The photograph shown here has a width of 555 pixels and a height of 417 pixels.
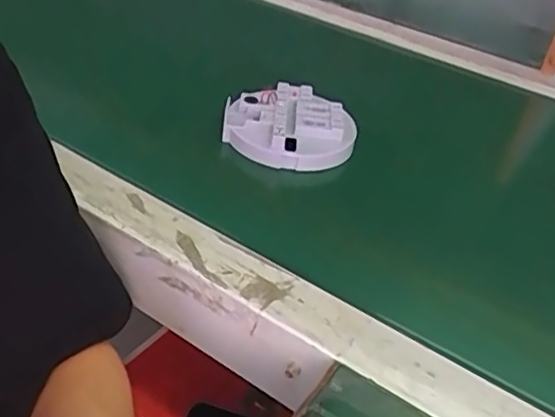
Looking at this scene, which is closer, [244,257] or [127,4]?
[244,257]

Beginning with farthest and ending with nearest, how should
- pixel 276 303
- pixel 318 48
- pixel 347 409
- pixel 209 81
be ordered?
pixel 209 81 > pixel 318 48 > pixel 276 303 > pixel 347 409

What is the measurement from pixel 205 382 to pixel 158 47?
0.979 meters

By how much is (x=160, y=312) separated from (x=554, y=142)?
1.577 ft

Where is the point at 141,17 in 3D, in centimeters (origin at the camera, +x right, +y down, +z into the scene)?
(-31.5, -44.2, 140.0)

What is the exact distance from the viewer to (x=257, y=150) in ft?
1.484

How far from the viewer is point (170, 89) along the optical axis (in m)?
1.356

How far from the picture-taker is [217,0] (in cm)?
126.1

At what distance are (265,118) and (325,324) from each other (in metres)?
0.201

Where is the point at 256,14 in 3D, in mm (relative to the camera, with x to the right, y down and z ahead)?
(-40, -370, 1161)

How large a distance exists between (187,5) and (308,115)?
0.930 metres

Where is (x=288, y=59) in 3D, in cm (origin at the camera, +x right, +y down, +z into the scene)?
(1.9, -26.8, 109.5)

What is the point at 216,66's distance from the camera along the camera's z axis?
1247mm

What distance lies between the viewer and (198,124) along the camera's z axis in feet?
4.240

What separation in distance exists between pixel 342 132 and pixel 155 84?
39.28 inches

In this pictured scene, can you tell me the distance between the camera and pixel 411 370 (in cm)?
31.1

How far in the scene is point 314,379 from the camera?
1.071 ft

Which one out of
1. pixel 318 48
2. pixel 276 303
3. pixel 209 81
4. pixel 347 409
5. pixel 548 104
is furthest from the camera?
pixel 209 81

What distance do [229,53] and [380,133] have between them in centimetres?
43.7

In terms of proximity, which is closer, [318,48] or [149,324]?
[149,324]

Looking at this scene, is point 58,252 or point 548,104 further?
point 548,104

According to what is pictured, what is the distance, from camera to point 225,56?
1.232 m

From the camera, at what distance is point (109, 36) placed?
1428mm
